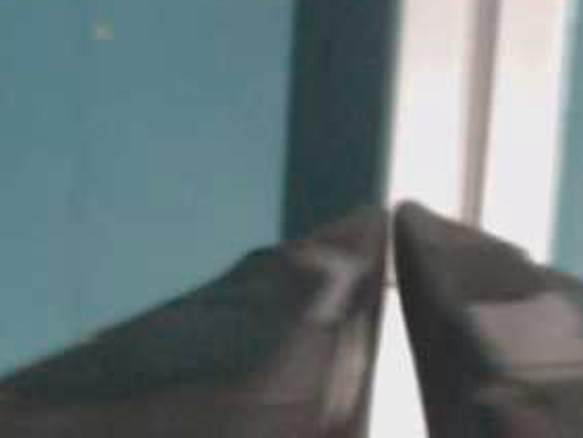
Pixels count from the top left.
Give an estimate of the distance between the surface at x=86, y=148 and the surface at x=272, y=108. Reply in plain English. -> Close to 0.043 m.
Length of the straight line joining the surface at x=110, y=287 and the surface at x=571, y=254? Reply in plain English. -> Close to 0.107 m.
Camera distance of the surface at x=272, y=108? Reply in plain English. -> 0.300 m from the camera.
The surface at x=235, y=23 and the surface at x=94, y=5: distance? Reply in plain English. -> Estimated: 0.032 m.
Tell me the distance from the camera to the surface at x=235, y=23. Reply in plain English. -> It's 0.297 m away.
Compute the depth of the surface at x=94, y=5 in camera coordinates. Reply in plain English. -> Approximately 0.298 m.
